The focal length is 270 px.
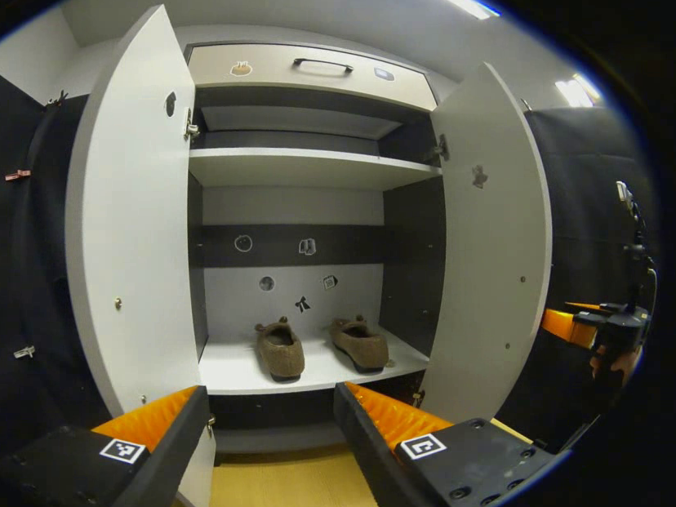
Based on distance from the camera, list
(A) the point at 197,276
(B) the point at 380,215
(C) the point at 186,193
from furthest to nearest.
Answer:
(B) the point at 380,215 → (A) the point at 197,276 → (C) the point at 186,193

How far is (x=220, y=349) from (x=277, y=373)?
7.70 inches

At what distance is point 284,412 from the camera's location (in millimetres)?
542

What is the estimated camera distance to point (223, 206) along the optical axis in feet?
1.990

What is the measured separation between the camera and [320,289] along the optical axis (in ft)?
2.353

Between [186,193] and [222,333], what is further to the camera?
[222,333]

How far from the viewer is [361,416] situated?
0.102m

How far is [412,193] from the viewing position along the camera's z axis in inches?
24.52

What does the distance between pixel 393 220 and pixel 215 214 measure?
0.477 m

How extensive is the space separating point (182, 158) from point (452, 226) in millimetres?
494

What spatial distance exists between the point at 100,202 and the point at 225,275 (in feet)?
1.760

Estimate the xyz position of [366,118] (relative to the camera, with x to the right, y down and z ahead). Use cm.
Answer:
(9.7, -38.4, 58.6)

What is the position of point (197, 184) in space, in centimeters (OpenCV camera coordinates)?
(-31.1, -18.5, 51.5)

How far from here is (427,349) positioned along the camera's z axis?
0.543 meters

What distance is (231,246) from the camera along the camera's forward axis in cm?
62.0

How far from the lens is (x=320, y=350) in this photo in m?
0.591

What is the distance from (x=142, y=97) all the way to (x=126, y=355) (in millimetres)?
257

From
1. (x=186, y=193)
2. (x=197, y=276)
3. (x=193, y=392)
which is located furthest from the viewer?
(x=197, y=276)

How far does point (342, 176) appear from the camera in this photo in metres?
0.579

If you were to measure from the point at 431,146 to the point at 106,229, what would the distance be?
0.599 m

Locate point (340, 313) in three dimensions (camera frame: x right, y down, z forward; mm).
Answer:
(13, 198, 746)

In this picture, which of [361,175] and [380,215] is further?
[380,215]

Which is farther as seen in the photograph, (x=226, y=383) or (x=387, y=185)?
(x=387, y=185)
